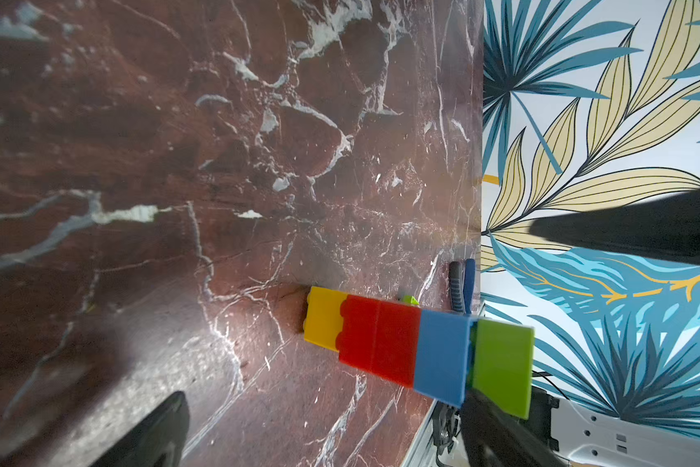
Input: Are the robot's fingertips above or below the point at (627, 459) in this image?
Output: Above
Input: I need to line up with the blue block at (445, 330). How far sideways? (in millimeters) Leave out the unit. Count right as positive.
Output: +49
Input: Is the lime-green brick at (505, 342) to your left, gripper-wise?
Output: No
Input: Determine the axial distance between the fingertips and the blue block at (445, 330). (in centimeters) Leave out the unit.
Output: 2.5
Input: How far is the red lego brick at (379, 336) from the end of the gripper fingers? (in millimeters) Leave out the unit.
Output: 46
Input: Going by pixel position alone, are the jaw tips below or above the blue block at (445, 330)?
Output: Below
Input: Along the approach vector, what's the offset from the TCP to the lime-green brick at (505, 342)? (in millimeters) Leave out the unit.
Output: 21
